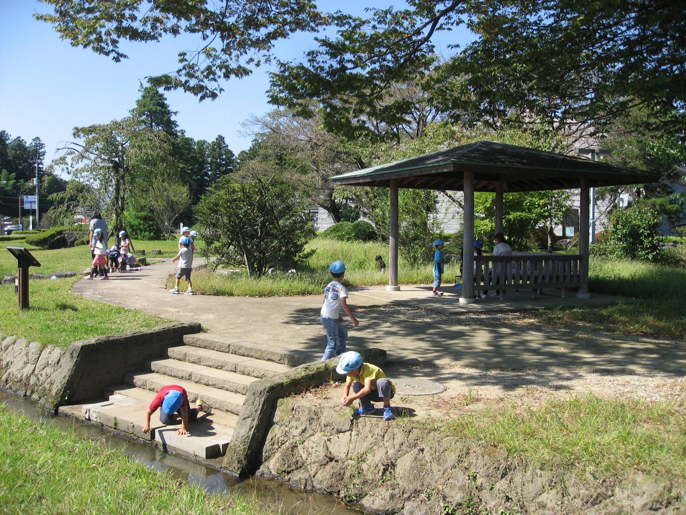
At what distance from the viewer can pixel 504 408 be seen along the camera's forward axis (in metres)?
4.97

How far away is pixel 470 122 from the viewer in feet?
42.4

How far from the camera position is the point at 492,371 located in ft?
21.9

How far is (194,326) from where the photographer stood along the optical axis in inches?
342

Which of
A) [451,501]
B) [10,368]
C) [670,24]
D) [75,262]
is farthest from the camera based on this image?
[75,262]

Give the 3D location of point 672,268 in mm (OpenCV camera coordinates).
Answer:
(10846, 374, 18000)

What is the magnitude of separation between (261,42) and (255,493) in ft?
31.9

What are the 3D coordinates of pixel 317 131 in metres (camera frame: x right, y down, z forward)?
(-1.39, -6.87, 29.81)

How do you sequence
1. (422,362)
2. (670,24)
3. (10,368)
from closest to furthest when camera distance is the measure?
(422,362)
(10,368)
(670,24)

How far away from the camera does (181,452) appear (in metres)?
5.90

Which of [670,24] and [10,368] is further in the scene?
[670,24]

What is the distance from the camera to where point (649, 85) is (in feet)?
30.9

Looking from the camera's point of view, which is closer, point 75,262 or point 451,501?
point 451,501

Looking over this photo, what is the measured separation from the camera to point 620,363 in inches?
271

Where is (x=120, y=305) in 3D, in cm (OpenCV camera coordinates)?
(-453, 97, 1113)

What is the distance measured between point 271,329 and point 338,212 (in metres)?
30.0

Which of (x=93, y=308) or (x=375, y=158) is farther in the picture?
(x=375, y=158)

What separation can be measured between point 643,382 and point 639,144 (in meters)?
23.5

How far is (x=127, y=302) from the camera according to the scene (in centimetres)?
1165

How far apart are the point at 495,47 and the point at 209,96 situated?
632 centimetres

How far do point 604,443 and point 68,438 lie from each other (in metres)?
5.09

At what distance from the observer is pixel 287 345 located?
765cm

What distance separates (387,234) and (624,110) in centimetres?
1167
